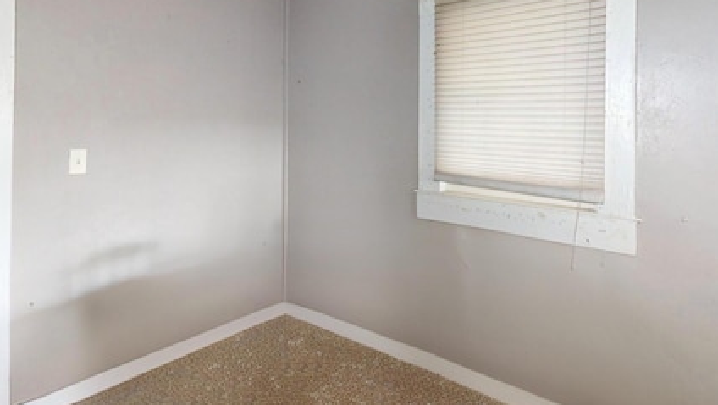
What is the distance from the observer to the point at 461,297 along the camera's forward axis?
2210 millimetres

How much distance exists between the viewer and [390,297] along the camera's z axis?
8.20 ft

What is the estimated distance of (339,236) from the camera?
2694 millimetres

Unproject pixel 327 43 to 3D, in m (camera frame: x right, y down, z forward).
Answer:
(-0.21, -1.04, 2.58)

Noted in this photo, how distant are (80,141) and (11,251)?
1.80 feet

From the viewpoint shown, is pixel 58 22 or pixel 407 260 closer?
pixel 58 22

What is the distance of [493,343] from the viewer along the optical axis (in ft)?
7.00

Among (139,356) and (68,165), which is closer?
(68,165)

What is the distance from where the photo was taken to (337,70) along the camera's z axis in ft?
8.38

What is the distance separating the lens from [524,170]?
1.96m

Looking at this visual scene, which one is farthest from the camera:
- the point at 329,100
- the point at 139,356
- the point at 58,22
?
the point at 329,100

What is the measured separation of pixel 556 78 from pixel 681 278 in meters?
0.91

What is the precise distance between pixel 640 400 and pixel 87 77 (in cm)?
277

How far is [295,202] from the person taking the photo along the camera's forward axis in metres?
2.91

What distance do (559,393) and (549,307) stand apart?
1.26ft

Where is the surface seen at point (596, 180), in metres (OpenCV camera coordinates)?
(0.98, -0.10, 1.77)

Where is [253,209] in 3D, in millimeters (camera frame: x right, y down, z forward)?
(-725, 37, 2764)

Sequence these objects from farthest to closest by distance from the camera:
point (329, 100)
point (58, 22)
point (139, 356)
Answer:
point (329, 100)
point (139, 356)
point (58, 22)

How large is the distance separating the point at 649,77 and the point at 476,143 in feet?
2.38

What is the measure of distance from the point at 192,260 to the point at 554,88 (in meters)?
2.12

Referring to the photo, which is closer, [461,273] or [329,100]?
[461,273]

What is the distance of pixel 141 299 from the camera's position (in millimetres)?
2197

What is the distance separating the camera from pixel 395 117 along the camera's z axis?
7.69 ft
